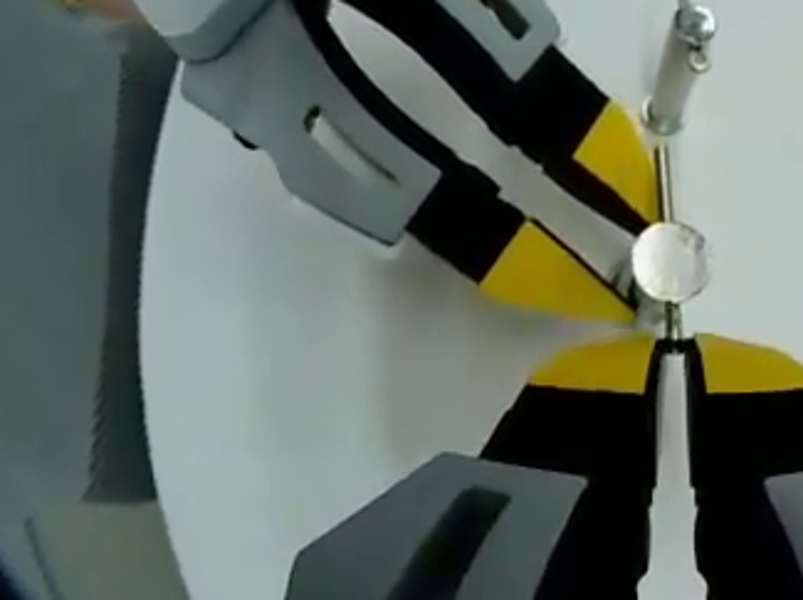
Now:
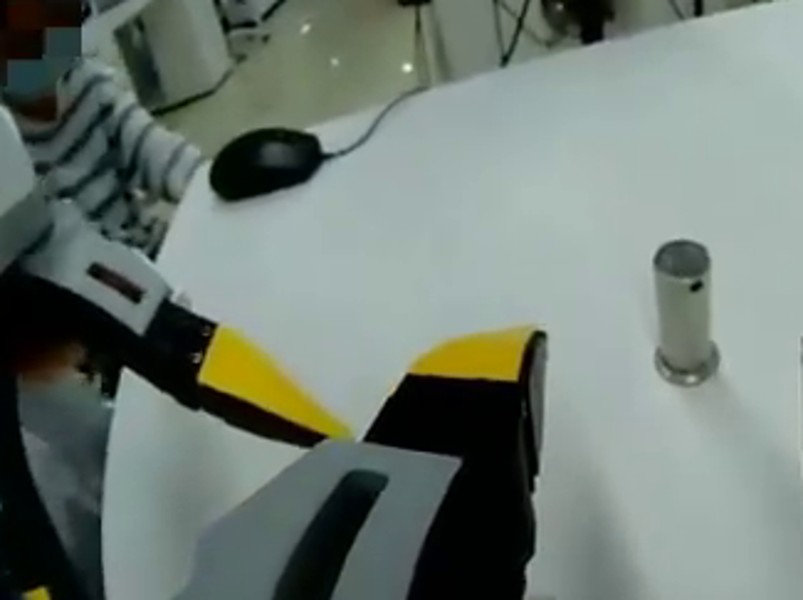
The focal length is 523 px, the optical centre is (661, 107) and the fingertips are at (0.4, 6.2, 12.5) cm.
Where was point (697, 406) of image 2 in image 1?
out of view
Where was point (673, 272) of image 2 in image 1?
out of view
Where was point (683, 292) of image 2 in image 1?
out of view
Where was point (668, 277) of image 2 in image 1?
out of view
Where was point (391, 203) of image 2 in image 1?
out of view
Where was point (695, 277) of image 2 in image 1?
out of view
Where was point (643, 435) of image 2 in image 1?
[771, 11]
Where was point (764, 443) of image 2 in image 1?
out of view
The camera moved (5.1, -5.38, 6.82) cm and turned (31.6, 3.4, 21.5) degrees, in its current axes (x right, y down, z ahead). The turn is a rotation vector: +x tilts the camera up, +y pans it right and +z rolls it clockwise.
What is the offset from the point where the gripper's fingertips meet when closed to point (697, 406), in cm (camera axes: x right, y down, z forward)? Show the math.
Match in image 1: out of view, so can't triangulate
Estimated depth: about 17.9 cm
Right of the camera: about 1.4 cm
Down from the camera: about 11.6 cm
From the fingertips = (right, down, depth) - fingertips = (1.4, 11.6, 17.9) - (0.4, 6.2, 12.5) = (1.0, 5.4, 5.4) cm
Would the fingertips close on that exact spot? no
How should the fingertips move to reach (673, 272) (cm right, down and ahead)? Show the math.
Match in image 1: out of view, so can't triangulate
Estimated depth: about 16.3 cm
Right of the camera: about 0.4 cm
Down from the camera: about 5.4 cm
From the fingertips = (right, down, depth) - fingertips = (0.4, 5.4, 16.3) - (0.4, 6.2, 12.5) = (0.0, -0.8, 3.8) cm
Would the fingertips close on that exact spot? no
